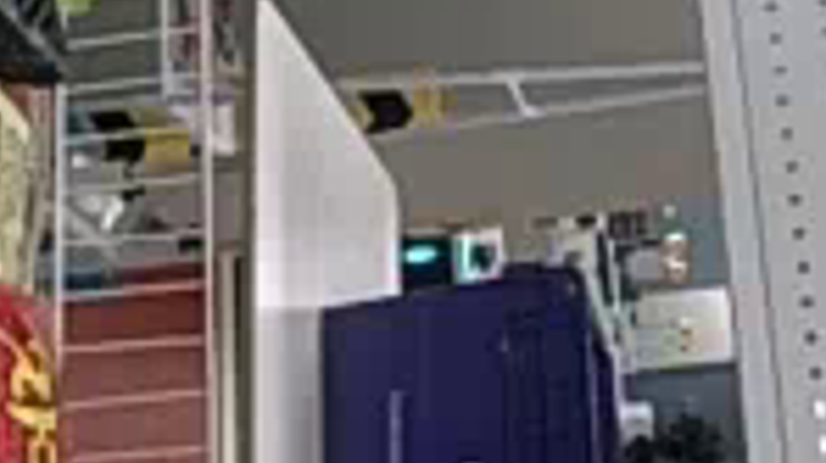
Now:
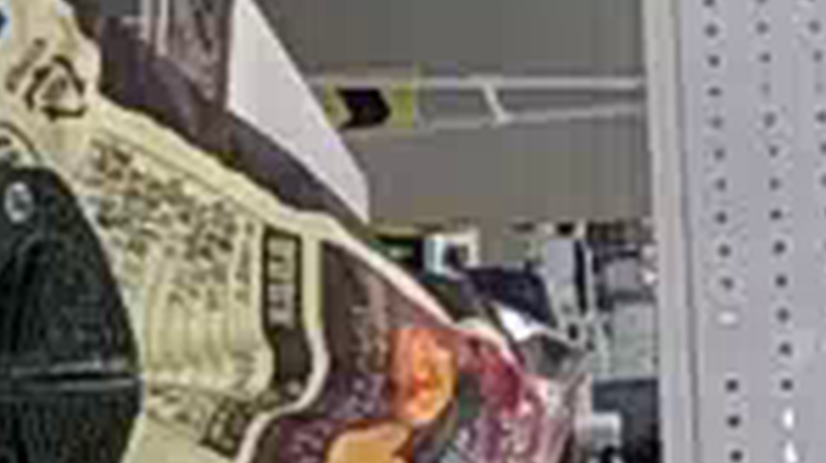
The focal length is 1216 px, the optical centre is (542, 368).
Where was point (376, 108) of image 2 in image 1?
[399, 111]
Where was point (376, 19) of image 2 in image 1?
[395, 21]
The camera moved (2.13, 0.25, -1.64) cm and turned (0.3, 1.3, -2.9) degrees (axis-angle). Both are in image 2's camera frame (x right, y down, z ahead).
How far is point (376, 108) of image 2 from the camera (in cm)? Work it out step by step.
Match in image 1: (399, 111)
Lens distortion: small
Corrected for the turn = (399, 111) rotated by (-0.3, -1.3, 2.9) degrees = (384, 109)
Disparity in x = 384 - 376 = 8 px, too small to triangulate
Depth ~ 250.1 cm
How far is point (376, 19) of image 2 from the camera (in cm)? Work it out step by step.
Match in image 1: (395, 21)
Lens distortion: small
Corrected for the turn = (395, 21) rotated by (-0.3, -1.3, 2.9) degrees = (385, 19)
Disparity in x = 385 - 376 = 9 px, too small to triangulate
Depth ~ 250.2 cm
